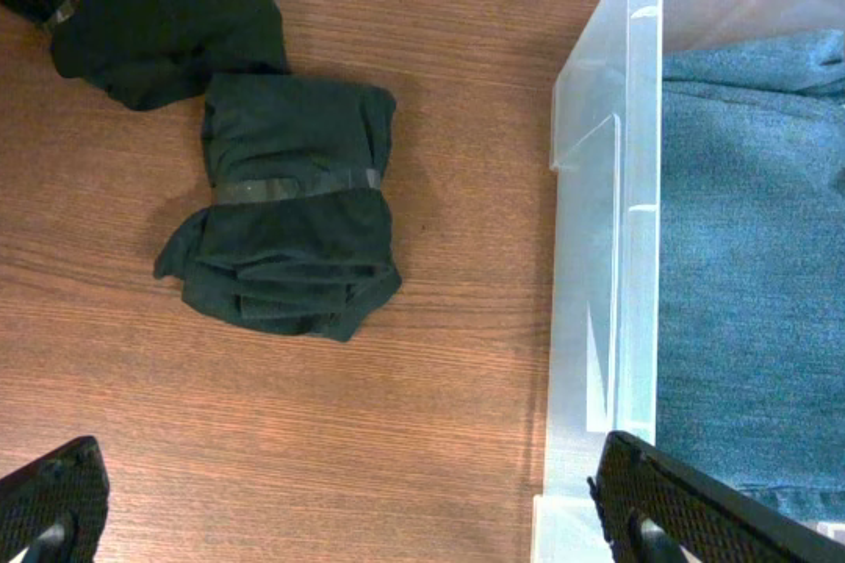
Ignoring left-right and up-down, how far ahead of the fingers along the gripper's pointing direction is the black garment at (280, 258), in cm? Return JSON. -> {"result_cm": 19}
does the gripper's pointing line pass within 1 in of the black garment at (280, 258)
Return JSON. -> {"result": false}
